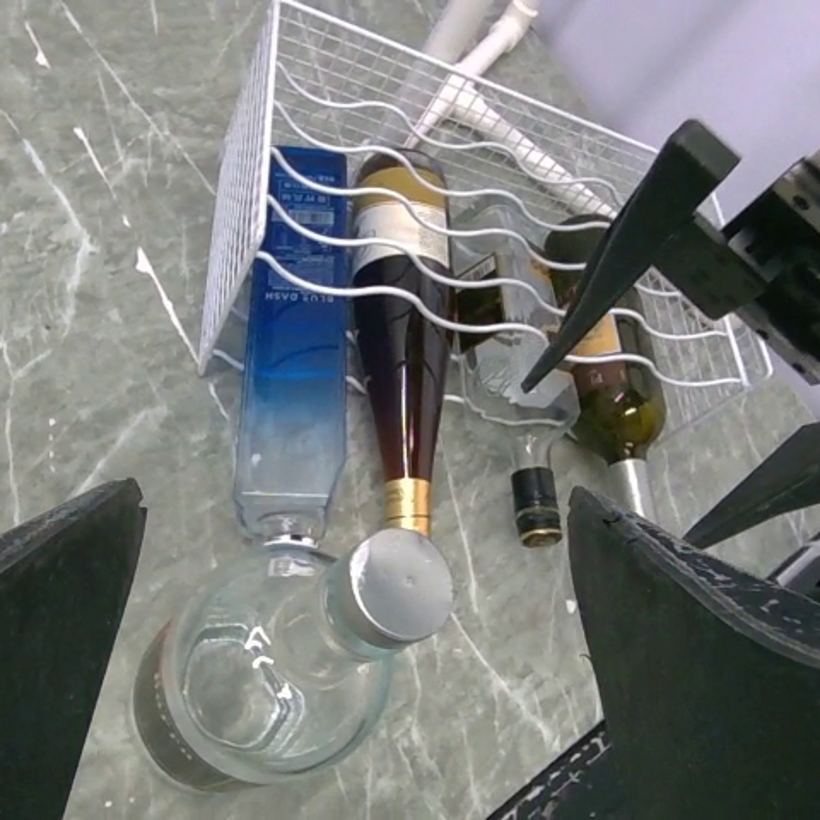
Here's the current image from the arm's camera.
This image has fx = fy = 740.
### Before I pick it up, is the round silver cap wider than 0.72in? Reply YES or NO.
YES.

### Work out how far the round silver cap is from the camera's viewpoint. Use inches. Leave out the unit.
8.2

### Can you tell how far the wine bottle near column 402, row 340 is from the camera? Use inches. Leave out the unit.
19.7

